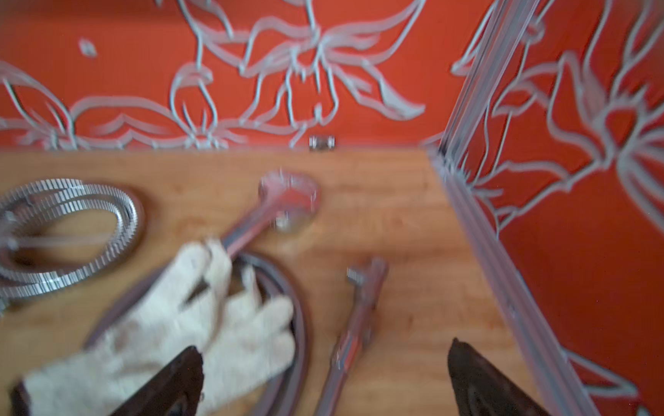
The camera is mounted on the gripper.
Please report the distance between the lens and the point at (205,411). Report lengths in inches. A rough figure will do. Approx. 8 inches.
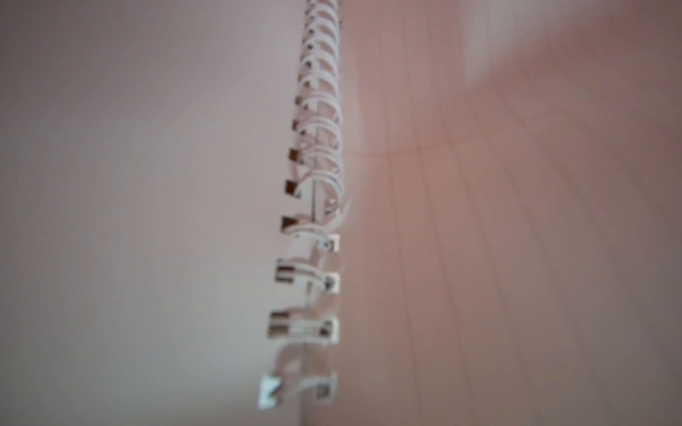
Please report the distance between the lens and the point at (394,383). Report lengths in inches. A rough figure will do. Approx. 3 inches.
